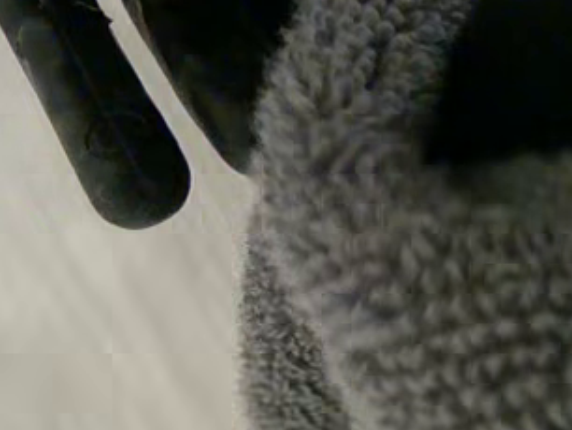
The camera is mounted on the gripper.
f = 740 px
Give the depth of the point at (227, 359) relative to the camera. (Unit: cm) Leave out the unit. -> 57.2
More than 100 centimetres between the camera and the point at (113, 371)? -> nope
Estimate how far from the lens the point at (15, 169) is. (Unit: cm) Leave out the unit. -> 52.3
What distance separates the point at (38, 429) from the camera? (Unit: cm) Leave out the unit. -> 51.4
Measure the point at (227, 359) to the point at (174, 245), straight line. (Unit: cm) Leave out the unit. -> 9.7
